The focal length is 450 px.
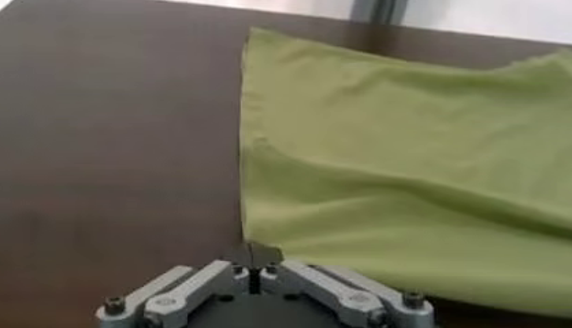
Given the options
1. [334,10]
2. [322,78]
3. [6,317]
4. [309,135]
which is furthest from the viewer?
[334,10]

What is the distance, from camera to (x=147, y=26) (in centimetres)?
50.9

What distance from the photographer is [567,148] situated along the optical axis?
0.44 meters

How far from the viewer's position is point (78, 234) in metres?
0.26

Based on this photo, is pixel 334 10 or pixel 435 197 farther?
pixel 334 10

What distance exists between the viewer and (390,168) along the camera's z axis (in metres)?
0.37

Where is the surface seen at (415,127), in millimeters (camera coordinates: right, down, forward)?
(117, -34, 426)

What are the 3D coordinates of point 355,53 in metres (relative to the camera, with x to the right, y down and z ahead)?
(0.077, -0.125, 0.519)

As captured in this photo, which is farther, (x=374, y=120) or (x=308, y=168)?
(x=374, y=120)

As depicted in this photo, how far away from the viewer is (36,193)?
0.912ft

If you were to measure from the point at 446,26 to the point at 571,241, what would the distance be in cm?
58.5

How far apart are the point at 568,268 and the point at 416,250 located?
3.90 inches

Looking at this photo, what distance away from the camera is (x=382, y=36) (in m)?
0.61

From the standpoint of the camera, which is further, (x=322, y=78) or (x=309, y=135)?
(x=322, y=78)

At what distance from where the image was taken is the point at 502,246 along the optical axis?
320mm

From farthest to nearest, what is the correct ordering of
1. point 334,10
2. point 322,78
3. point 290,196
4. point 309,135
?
point 334,10 > point 322,78 > point 309,135 > point 290,196

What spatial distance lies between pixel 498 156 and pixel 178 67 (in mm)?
307

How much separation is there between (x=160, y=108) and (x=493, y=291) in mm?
278

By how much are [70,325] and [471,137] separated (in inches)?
14.33

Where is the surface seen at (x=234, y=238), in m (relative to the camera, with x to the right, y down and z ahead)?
(-0.033, 0.047, 0.283)

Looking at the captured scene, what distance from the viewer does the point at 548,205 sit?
0.35 metres

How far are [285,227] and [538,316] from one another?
0.15 meters

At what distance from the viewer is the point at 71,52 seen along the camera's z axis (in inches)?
17.04
